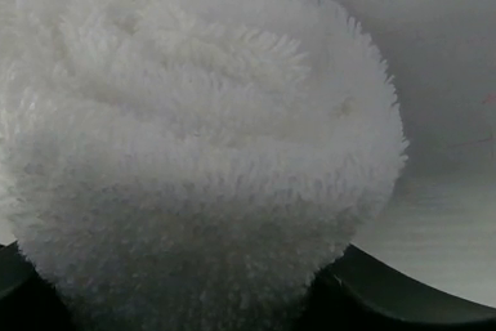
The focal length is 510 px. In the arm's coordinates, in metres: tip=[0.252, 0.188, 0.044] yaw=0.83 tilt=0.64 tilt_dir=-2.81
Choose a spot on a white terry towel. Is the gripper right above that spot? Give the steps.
White terry towel: pixel (181, 125)
Going straight down, the gripper lands at: (242, 142)
Offset right in the picture ≈ 0.022 m (measured parallel to the ground, though from here the point appears left of the landing spot)
Offset up in the picture ≈ 0.051 m
Picture right, in the arm's axes = (cos(yaw), sin(yaw)) = (cos(0.83), sin(0.83)) = (0.675, 0.738)
Picture up, in the arm's axes = (-sin(yaw), cos(yaw)) = (-0.738, 0.675)
Move = offset right × picture right + offset up × picture up = 0.022 × (0.675, 0.738) + 0.051 × (-0.738, 0.675) = (-0.023, 0.051) m
Goal = tip + move = (0.252, 0.188) + (-0.023, 0.051) = (0.229, 0.239) m
Distance to move = √((-0.023)² + 0.051²) = 0.056 m
Lined up (within 0.02 m)? 0.056 ≥ 0.02, so no
